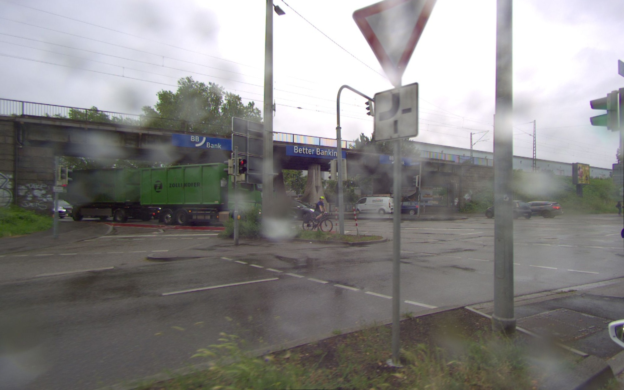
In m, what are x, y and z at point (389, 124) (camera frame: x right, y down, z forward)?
(0.63, -0.58, 2.67)

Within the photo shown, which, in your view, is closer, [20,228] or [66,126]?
[20,228]

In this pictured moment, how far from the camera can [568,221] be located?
5.41 m

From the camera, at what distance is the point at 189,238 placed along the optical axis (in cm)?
1322

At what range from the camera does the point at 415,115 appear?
256 centimetres

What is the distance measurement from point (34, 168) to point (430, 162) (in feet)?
128

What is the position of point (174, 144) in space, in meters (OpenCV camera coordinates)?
(-11.08, -4.02, 25.31)

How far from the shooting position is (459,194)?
42.7 meters

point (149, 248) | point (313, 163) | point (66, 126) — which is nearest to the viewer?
point (149, 248)

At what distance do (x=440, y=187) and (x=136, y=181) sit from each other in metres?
35.6

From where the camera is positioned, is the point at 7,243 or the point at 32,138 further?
the point at 32,138

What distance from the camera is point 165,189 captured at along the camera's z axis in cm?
2131

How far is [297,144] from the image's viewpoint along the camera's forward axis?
2958 cm

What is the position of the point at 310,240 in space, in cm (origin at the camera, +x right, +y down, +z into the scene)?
(-13, 157, 1227)

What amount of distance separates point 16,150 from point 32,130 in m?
1.70

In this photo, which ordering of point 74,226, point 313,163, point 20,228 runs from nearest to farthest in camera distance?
point 20,228 < point 74,226 < point 313,163

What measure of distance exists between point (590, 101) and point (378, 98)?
4.46m

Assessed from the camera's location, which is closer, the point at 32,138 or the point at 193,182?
the point at 193,182

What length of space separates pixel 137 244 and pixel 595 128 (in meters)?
12.9

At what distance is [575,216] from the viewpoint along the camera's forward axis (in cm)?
540

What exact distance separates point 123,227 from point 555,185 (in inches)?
2073

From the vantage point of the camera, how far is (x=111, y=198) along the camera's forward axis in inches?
927

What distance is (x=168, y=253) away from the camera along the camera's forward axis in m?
8.64
